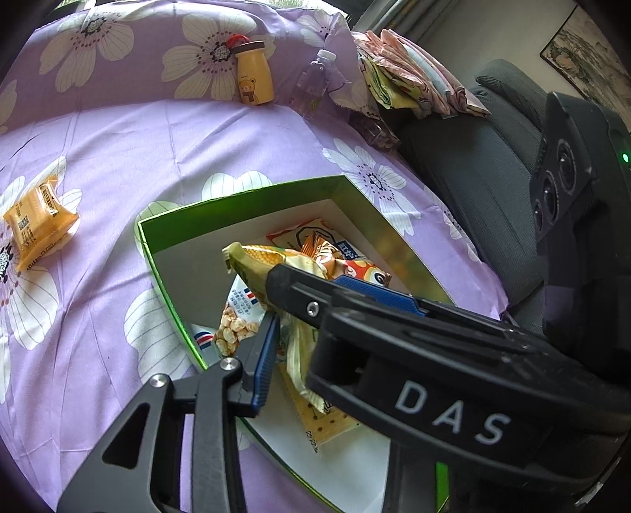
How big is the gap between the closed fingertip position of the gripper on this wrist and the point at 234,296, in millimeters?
50

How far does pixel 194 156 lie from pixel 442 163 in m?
0.650

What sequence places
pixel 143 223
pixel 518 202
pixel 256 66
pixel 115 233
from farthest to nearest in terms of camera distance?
pixel 518 202 > pixel 256 66 > pixel 115 233 > pixel 143 223

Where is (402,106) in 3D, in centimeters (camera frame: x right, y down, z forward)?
(22.8, -40.2, 52.0)

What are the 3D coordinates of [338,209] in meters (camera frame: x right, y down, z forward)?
(0.024, -0.052, 0.256)

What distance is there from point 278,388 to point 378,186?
38.6 cm

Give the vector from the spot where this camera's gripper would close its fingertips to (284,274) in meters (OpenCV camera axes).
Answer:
(-0.012, -0.028, -0.036)

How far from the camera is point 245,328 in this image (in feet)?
0.412

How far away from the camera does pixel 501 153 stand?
21.16 inches

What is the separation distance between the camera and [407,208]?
450mm

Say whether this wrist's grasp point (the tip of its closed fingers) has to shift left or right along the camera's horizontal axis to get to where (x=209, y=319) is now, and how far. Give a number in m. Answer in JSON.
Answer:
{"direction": "left", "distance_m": 0.079}

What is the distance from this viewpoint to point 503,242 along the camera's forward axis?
20.45 inches

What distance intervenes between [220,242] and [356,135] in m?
0.498

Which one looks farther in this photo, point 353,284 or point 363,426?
point 363,426

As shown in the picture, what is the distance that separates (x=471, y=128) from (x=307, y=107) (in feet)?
1.755

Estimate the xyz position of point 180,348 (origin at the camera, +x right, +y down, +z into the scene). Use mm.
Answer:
(-97, 64, 143)

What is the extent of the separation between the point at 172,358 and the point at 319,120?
20.41 inches

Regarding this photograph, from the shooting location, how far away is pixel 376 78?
0.494 metres

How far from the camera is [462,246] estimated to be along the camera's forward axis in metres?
0.484

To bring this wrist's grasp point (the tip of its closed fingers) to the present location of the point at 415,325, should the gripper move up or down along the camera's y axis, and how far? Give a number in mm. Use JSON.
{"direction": "up", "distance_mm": 18}

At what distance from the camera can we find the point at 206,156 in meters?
0.248

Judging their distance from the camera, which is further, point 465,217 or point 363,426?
point 465,217

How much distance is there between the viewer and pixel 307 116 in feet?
1.482

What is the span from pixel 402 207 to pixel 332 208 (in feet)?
0.792

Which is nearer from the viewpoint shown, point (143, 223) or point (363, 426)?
point (143, 223)

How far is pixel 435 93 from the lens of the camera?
490 millimetres

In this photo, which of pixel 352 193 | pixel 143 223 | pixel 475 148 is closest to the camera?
pixel 143 223
